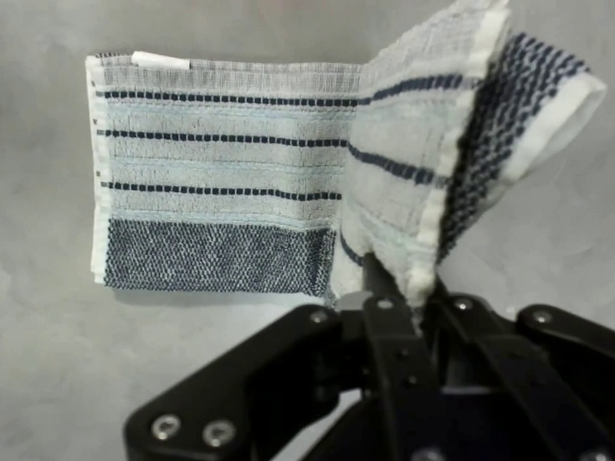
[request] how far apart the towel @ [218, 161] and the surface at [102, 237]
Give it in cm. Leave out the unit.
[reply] 10.7
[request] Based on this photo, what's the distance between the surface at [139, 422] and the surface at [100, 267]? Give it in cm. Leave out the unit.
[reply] 30.6
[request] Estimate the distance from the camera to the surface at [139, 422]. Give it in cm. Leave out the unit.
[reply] 8.5
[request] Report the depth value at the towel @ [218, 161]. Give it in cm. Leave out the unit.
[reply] 35.1
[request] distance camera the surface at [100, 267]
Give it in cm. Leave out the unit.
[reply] 36.3
